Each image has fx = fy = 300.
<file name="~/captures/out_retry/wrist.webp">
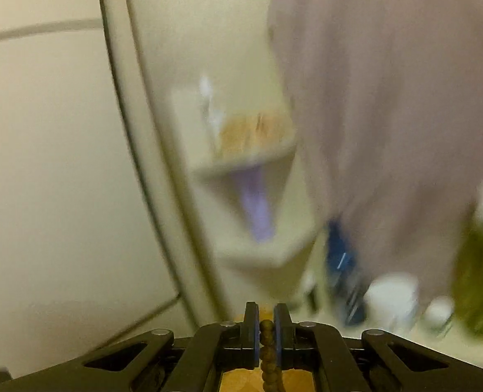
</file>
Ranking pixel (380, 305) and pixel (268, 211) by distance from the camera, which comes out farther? pixel (268, 211)
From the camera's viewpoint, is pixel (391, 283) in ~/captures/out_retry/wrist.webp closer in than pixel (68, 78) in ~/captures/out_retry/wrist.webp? Yes.
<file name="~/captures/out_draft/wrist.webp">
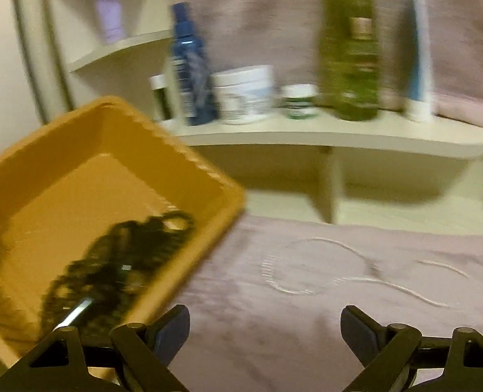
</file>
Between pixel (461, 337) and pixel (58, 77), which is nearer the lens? pixel (461, 337)
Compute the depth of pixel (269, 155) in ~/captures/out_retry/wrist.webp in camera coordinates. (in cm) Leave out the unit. 37.1
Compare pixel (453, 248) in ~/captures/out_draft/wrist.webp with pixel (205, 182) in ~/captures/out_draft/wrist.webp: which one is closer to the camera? pixel (453, 248) in ~/captures/out_draft/wrist.webp
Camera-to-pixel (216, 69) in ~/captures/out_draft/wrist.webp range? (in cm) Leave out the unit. 35.4
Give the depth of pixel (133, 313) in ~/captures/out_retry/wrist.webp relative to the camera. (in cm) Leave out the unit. 55.2
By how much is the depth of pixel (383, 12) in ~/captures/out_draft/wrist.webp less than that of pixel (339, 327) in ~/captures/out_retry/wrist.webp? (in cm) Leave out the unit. 13.3
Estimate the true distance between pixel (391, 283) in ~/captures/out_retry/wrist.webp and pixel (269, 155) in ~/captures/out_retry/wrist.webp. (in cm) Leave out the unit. 22.0
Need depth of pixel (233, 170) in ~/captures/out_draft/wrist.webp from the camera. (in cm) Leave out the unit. 43.6
